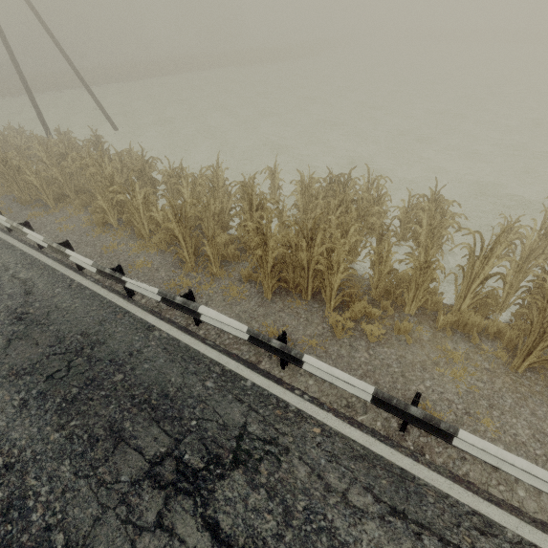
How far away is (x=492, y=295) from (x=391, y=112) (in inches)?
784

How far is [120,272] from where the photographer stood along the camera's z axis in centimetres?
651

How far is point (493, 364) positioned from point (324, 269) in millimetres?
3278

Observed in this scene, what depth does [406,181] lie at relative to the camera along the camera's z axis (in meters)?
12.5

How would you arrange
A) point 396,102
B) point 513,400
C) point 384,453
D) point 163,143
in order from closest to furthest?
point 384,453 < point 513,400 < point 163,143 < point 396,102

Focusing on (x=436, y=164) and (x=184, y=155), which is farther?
(x=184, y=155)

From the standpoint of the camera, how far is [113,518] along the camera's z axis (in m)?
3.56

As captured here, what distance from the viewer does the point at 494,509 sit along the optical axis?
352cm

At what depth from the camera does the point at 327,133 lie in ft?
60.7

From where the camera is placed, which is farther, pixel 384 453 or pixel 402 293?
pixel 402 293

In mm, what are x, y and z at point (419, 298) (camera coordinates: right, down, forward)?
(2772, 477, 5823)

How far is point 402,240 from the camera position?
8484 mm

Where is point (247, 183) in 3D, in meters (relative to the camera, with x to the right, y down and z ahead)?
(-0.84, -2.83, 9.61)

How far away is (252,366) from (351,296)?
8.01 ft

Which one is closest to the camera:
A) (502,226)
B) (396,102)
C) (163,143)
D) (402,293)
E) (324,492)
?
(324,492)

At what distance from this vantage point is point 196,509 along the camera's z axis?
360 centimetres

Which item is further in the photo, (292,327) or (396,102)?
(396,102)

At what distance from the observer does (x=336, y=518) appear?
349 cm

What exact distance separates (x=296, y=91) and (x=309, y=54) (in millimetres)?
23714

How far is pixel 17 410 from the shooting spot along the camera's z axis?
4697 mm

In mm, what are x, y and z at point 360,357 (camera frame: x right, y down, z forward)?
(1533, 1485, 5421)
